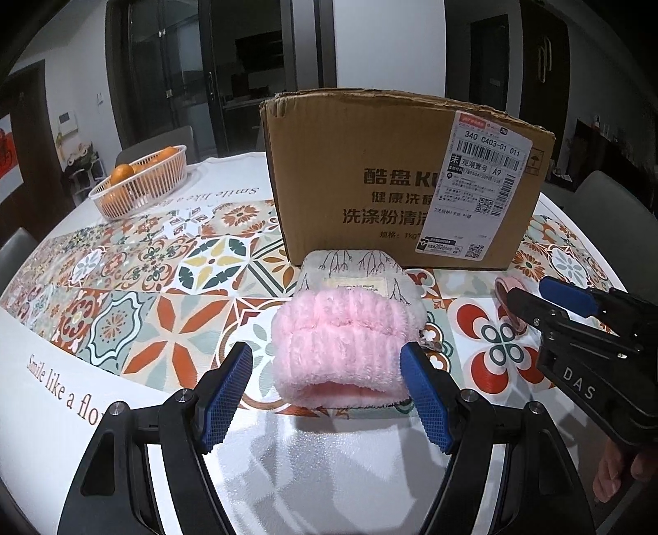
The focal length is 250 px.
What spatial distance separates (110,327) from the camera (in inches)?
7.47

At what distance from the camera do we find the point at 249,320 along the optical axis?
19.6 centimetres

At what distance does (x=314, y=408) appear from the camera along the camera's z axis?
13.6cm

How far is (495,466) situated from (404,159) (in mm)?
215

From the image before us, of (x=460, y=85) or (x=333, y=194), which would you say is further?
(x=460, y=85)

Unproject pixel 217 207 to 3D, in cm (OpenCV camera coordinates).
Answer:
(-16.7, -11.2, 35.4)

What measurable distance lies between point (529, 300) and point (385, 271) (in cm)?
11.0

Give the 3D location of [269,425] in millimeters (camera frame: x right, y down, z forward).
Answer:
(-35, 90, 136)

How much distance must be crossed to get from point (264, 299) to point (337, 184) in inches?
4.41

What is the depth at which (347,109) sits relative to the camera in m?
0.134

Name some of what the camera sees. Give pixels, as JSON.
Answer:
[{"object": "pink band", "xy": [344, 350]}, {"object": "worktop", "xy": [72, 425]}]

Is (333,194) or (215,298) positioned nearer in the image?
(333,194)

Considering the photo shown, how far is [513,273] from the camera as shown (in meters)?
0.220

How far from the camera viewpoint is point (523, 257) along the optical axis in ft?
0.784

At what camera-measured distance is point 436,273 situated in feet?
0.737

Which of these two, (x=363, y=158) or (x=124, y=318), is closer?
(x=363, y=158)

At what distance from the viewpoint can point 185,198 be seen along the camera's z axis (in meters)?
0.403

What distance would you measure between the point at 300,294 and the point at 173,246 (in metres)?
0.245
